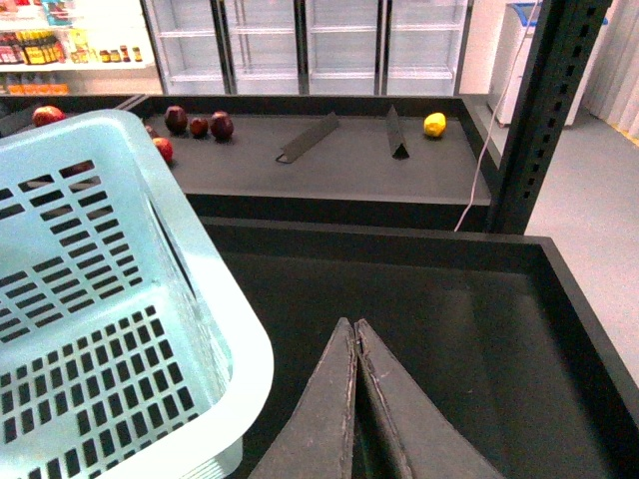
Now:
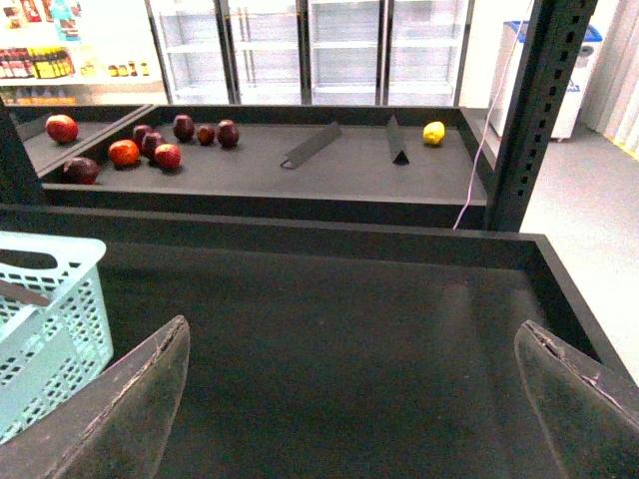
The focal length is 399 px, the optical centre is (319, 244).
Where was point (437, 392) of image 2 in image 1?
[440, 408]
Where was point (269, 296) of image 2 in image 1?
[264, 303]
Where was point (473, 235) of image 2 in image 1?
[477, 238]
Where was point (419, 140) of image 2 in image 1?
[420, 132]
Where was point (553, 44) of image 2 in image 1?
[566, 39]
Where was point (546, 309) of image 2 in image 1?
[551, 317]
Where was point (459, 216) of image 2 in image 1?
[462, 216]
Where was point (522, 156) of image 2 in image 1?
[529, 156]
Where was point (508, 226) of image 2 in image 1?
[513, 228]
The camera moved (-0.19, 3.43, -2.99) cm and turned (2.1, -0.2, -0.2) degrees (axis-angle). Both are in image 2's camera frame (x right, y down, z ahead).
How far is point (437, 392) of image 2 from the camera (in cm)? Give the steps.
Match in image 1: (440, 408)
Lens distortion: small
Corrected for the turn = (440, 408) rotated by (-2.1, 0.2, 0.2) degrees = (443, 426)
Disparity in y = 426 − 392 = 34 px
Pixels from centre = 426 − 244 = 182 px
Depth = (focal length × move down − pixels from centre × move ahead) ÷ disparity = (399 × 3.43 − 182 × (-2.99)) ÷ 34 = (1368.57 − (-544.18)) ÷ 34 = 1912.75 ÷ 34 = 56.3 cm
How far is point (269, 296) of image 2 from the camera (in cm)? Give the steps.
Match in image 1: (264, 303)
Lens distortion: small
Corrected for the turn = (264, 303) rotated by (-2.1, 0.2, 0.2) degrees = (265, 318)
Disparity in y = 318 − 296 = 22 px
Pixels from centre = 318 − 244 = 74 px
Depth = (focal length × move down − pixels from centre × move ahead) ÷ disparity = (399 × 3.43 − 74 × (-2.99)) ÷ 22 = (1368.57 − (-221.26)) ÷ 22 = 1589.83 ÷ 22 = 72.3 cm
